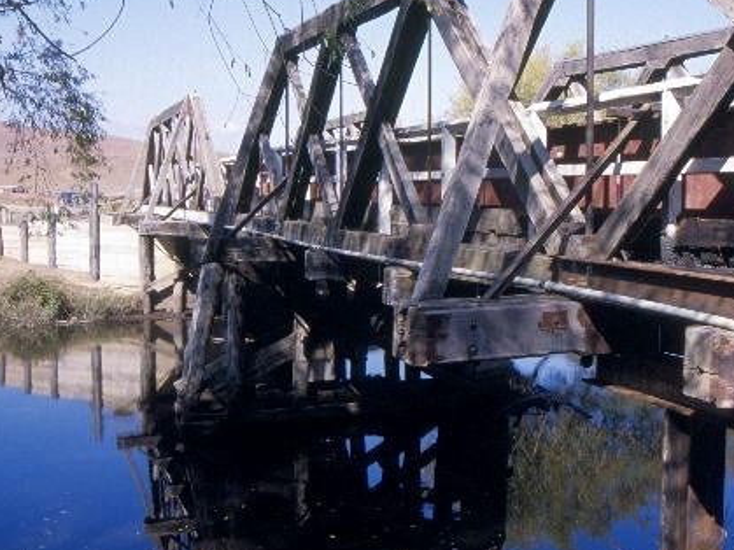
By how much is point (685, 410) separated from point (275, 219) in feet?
21.5

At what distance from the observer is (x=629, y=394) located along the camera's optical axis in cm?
445

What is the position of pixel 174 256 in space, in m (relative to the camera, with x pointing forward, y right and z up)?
(21.37, -4.34, 0.44)

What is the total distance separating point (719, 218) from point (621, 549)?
17.8 feet

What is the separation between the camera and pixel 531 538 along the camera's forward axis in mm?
9357

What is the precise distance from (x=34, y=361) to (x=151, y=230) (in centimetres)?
606

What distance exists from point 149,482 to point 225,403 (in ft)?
4.56

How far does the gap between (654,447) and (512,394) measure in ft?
6.96

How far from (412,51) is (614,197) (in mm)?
1573

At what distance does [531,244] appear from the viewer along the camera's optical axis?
4.06 meters

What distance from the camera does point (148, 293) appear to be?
2200 centimetres

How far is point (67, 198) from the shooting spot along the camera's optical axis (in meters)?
21.2

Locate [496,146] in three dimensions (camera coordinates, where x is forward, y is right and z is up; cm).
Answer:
(458, 66, 66)

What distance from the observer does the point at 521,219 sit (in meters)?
6.14

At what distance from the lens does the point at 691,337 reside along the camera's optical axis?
3.33m

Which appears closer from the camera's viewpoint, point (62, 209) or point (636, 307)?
point (636, 307)

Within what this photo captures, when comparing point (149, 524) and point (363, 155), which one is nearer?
point (363, 155)

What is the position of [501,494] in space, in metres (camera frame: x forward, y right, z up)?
(10.47, 1.55, -2.52)

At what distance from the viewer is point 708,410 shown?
404 centimetres

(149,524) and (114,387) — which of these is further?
(114,387)

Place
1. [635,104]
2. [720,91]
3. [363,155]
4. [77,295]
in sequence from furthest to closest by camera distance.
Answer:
1. [77,295]
2. [363,155]
3. [635,104]
4. [720,91]

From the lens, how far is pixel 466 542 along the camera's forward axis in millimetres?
9259

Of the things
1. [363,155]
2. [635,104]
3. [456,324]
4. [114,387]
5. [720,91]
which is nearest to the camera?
[720,91]
